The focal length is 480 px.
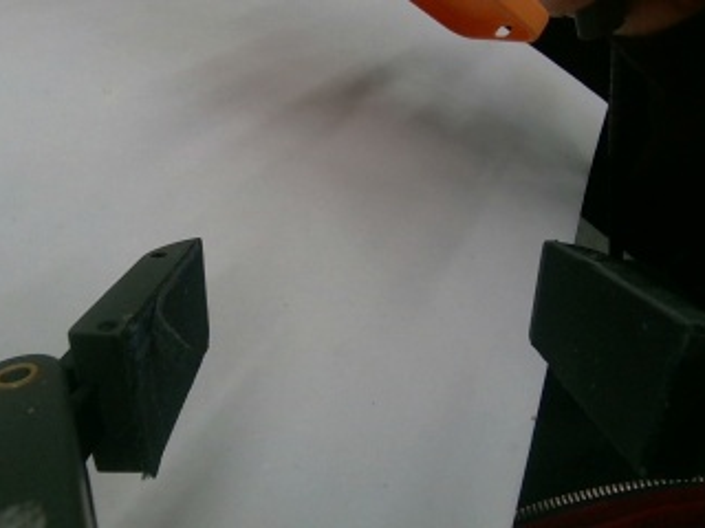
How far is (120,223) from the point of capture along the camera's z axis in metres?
0.182

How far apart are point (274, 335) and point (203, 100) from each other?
5.29 inches

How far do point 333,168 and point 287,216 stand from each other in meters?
0.049

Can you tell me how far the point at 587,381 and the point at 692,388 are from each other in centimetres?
1.9

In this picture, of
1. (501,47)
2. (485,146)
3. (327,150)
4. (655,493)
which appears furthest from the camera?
(501,47)

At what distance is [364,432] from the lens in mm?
181

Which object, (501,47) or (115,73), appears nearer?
(115,73)

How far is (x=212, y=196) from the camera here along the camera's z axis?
21.1 centimetres

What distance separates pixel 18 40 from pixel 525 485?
299mm

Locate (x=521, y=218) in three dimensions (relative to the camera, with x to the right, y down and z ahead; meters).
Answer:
(0.105, -0.028, 0.308)

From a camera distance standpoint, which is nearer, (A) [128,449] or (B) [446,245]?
(A) [128,449]

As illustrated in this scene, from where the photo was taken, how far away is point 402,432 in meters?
0.188

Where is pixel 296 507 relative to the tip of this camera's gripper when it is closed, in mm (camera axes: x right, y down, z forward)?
(-21, 78, 43)

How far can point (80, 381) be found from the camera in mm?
65

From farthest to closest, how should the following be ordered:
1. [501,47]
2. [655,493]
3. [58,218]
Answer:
1. [501,47]
2. [655,493]
3. [58,218]

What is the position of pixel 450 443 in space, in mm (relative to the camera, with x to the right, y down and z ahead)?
(39, 72, 195)

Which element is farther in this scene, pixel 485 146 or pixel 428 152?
pixel 485 146

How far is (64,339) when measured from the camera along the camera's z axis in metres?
0.150

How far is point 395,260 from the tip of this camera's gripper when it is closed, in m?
0.129

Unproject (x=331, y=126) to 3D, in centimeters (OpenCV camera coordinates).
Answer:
(-1.2, -8.0, 27.7)

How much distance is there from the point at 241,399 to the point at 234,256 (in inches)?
2.40

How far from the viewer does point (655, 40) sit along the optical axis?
290mm

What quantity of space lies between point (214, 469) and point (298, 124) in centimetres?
18.4

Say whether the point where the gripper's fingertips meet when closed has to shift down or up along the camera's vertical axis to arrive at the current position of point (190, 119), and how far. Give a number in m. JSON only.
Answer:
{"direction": "up", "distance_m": 0.073}

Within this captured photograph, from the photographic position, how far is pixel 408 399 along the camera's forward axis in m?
0.198

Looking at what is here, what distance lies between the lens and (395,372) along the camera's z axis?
0.202m

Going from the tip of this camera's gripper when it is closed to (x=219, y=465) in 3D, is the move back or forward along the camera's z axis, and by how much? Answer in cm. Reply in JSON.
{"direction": "forward", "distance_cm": 3.9}
